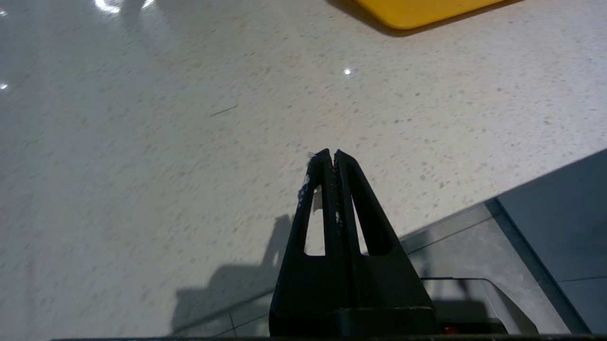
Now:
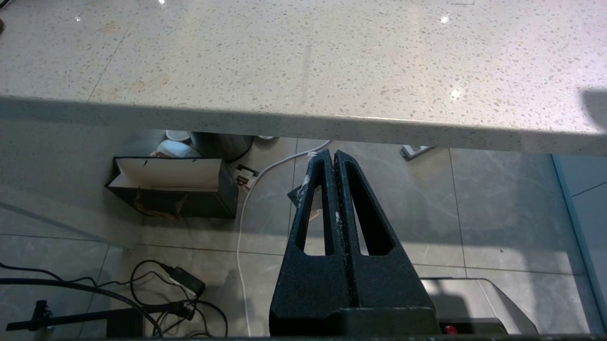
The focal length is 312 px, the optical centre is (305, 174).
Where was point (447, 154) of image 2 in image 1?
hidden
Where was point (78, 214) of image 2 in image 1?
out of view
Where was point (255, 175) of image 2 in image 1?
hidden
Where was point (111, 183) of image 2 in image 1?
out of view
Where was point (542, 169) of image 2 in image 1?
hidden
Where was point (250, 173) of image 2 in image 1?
hidden
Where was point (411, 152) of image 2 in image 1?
hidden
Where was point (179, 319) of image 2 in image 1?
out of view
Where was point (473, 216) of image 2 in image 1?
hidden
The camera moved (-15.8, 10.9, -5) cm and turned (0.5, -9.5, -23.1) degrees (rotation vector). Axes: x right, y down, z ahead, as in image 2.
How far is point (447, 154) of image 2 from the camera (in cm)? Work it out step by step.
In image 1: hidden, so can't triangulate
Depth by eye ≈ 119.2 cm
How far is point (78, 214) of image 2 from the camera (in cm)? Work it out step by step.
In image 1: out of view, so can't triangulate
Depth by eye ≈ 75.1 cm
